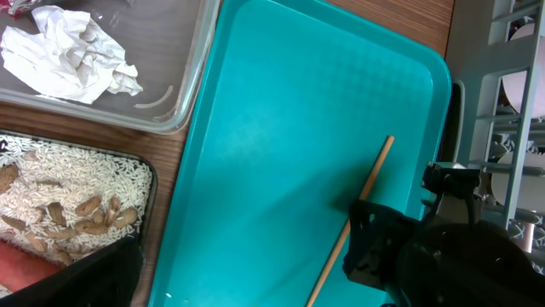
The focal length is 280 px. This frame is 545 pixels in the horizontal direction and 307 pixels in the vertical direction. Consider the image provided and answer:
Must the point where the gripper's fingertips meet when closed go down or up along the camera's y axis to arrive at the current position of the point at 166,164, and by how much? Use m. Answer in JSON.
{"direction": "up", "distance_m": 0.024}

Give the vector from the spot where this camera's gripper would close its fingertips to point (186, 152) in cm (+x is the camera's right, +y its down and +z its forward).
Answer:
(-8.4, -3.6, 17.3)

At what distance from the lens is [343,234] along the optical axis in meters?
0.334

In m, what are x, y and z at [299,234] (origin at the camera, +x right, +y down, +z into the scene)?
(0.030, 0.093, 0.319)

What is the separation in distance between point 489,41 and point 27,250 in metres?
0.522

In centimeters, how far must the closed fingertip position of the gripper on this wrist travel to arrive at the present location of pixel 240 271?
22.9

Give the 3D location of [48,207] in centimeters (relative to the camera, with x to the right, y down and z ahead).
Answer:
(-19.6, 4.7, 24.0)

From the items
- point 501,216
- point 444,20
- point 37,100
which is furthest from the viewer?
point 444,20

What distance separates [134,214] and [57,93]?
0.122 metres

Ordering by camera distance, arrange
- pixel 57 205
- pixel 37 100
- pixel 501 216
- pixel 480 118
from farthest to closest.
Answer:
pixel 480 118 > pixel 501 216 > pixel 57 205 > pixel 37 100

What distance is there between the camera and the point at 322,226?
327mm

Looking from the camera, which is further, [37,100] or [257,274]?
[257,274]

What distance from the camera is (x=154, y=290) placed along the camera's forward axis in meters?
0.267

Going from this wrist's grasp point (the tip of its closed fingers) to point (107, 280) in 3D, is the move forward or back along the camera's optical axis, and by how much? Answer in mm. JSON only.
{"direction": "back", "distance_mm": 18}

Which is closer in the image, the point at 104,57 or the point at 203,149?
the point at 104,57

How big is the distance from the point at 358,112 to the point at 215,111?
16.9 cm

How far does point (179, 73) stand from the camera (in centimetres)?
27.1

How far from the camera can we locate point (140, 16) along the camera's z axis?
26.1 centimetres

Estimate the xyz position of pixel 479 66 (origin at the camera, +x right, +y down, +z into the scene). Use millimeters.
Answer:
(248, -106, 330)

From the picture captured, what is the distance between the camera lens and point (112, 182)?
25.8 cm

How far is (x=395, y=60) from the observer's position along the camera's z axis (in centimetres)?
34.5

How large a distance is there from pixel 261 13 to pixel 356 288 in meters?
0.343

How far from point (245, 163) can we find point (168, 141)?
82mm

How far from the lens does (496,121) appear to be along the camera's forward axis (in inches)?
12.19

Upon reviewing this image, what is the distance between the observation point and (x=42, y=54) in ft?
0.712

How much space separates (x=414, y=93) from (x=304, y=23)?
16.8cm
